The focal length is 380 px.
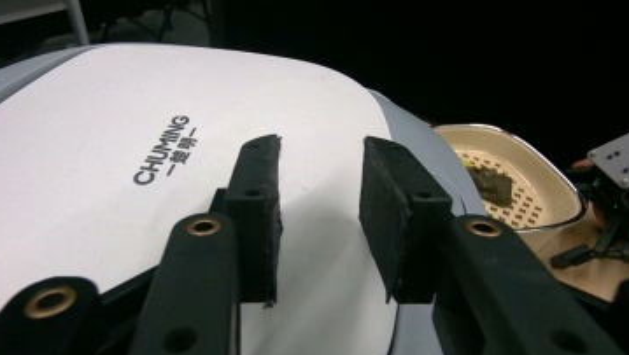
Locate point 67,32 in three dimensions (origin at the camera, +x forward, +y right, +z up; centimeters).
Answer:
(189.5, -128.0, 75.4)

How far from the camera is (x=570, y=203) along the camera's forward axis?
1.141 feet

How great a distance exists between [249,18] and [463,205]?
1473 mm

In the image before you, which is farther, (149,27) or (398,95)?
(149,27)

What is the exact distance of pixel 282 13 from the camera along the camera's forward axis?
1.313 meters

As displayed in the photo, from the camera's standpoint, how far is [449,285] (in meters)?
0.076

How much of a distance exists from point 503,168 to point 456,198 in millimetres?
300

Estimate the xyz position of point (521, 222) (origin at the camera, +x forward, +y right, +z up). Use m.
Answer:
(0.348, 0.184, -0.041)

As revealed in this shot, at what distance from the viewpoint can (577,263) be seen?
16.93 inches

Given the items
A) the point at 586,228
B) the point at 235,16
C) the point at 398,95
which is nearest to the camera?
the point at 586,228

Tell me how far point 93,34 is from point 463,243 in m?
2.415

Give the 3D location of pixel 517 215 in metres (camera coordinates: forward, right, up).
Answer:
(0.357, 0.186, -0.035)

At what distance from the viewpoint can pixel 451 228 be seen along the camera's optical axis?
3.07 inches

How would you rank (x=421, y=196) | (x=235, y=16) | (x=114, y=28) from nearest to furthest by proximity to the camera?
(x=421, y=196), (x=235, y=16), (x=114, y=28)

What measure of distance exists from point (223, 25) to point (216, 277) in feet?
5.428

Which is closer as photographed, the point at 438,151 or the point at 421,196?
the point at 421,196

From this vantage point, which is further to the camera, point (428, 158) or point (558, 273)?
point (558, 273)

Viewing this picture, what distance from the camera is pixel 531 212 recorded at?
14.20 inches

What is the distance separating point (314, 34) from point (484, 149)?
951 mm

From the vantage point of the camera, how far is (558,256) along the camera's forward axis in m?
0.437

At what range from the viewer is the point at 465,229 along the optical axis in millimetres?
76

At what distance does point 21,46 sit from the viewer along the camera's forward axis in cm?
177.8

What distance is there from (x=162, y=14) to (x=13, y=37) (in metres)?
0.806
